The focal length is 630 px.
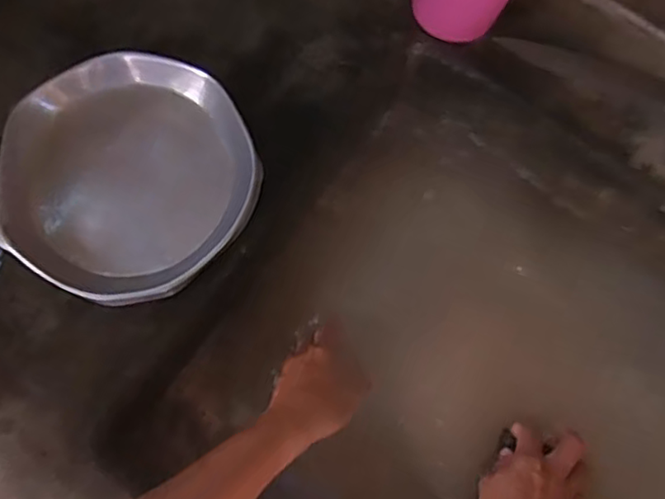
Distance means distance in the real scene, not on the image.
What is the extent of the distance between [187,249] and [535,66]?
1.102 feet

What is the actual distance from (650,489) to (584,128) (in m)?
0.382

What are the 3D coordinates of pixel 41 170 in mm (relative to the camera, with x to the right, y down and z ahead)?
(-229, -62, 488)

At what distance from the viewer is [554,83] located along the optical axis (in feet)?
1.802

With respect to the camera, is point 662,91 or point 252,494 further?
point 662,91

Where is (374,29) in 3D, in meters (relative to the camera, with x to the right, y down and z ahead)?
(0.038, -0.197, 0.560)

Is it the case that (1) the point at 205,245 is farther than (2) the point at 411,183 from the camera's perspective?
No

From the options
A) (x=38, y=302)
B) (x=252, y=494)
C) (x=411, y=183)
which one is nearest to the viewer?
(x=252, y=494)

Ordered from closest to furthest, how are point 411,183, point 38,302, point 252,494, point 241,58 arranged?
point 252,494
point 38,302
point 241,58
point 411,183

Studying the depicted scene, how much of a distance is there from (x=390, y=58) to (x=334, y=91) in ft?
0.205

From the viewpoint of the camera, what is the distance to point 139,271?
0.492 m

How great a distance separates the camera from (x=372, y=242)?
0.598 metres

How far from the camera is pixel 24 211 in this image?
47.7 centimetres

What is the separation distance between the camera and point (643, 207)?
56.1 cm

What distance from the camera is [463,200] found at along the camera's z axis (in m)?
0.608

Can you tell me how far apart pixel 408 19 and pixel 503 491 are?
0.407 metres

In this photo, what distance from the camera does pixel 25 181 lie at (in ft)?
1.585

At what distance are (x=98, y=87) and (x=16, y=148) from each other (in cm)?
8.0

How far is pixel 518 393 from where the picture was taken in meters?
0.598

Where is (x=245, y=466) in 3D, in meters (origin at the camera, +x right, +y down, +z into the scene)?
(-0.057, 0.142, 0.415)

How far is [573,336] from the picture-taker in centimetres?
61.2

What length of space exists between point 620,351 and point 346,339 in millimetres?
265

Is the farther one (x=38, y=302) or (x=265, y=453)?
(x=38, y=302)
